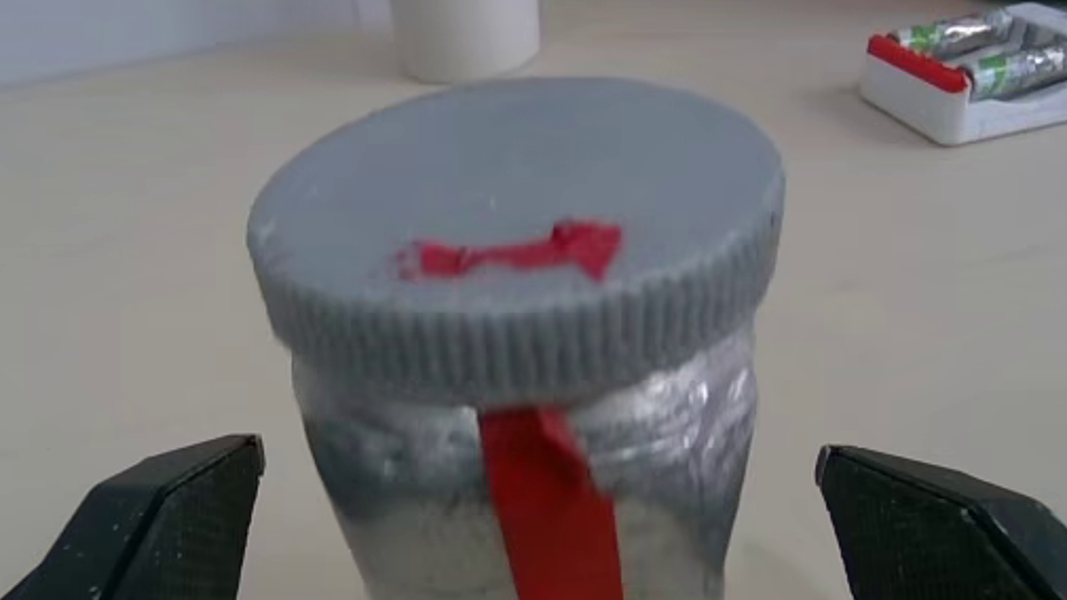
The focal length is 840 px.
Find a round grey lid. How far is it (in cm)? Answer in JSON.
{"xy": [482, 165], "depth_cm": 8.0}
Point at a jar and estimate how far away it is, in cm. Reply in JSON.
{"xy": [516, 271], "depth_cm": 6.4}
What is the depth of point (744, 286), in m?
0.068
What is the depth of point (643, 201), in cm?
7.0
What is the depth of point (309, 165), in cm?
8.5
